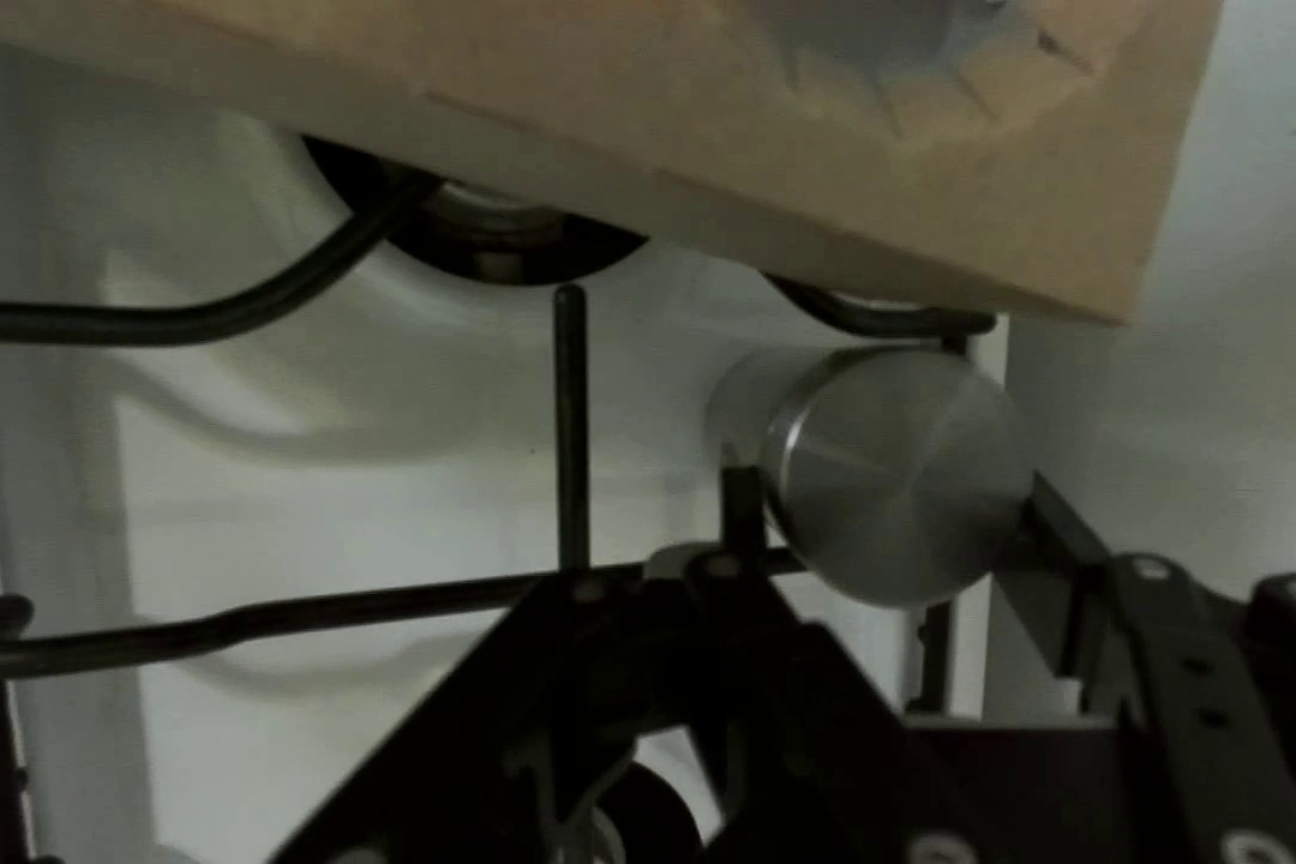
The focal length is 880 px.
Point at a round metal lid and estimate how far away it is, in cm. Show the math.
Pixel: (893, 457)
Edge pixels: (818, 573), (977, 371)
Apparent size = sqrt((977 - 818)^2 + (573 - 371)^2) = 257 px
Real size: about 4.4 cm
Depth = focal length * real size / apparent size = 880 * 4.4 / 257 = 15.1 cm
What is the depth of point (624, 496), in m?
0.242
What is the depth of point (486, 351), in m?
0.222
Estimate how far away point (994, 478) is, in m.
0.151
